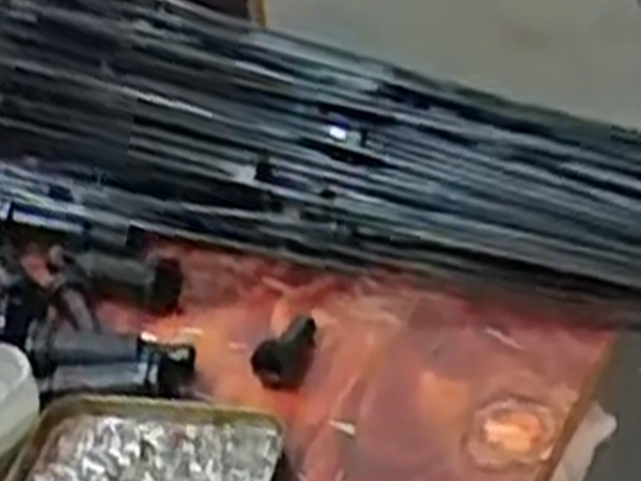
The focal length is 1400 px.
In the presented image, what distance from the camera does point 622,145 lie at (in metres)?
0.609

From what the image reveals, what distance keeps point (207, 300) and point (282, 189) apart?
5.8cm

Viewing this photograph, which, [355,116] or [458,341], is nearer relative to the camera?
[458,341]

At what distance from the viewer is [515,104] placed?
642mm

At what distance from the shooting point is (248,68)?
25.30 inches

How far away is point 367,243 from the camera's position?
597 mm

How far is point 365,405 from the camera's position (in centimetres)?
53.8

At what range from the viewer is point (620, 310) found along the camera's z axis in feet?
1.823

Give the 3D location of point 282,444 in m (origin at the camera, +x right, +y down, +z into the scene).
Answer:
(-0.014, 0.076, 0.521)

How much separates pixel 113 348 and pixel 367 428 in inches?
4.09

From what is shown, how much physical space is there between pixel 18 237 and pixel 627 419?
2.713 ft

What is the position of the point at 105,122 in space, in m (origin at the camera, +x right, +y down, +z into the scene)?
(-0.096, -0.053, 0.640)

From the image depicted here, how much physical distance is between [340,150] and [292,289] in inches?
2.64

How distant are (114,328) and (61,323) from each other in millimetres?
22

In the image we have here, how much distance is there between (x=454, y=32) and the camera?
616mm

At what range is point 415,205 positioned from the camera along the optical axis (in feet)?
1.981

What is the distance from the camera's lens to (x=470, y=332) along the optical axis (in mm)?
566

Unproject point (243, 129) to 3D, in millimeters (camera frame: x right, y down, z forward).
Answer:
(-34, -49, 625)

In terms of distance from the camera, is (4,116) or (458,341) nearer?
(458,341)

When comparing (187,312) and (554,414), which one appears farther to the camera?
(187,312)
